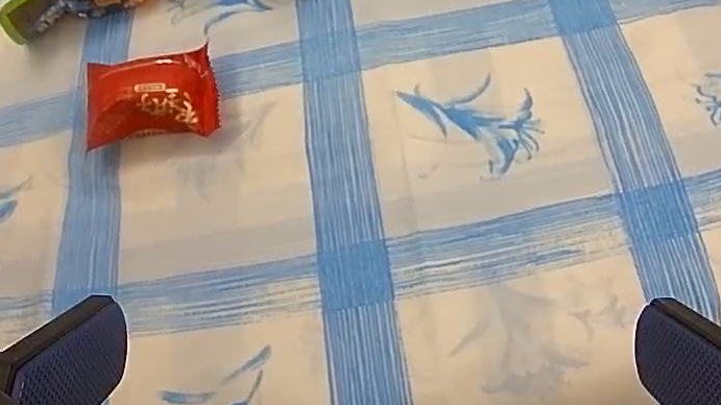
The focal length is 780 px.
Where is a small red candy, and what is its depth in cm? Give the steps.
Location: (165, 94)
Edges: (145, 58), (153, 133)
Size in the image = √((153 - 145)² + (133 - 58)²) = 75 px
Actual size ≈ 3.4 cm
Distance = focal length × actual size / size in the image = 780 × 3.4 / 75 = 35.4 cm
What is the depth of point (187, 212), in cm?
32.8
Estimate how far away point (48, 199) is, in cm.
34.2
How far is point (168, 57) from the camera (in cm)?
34.7
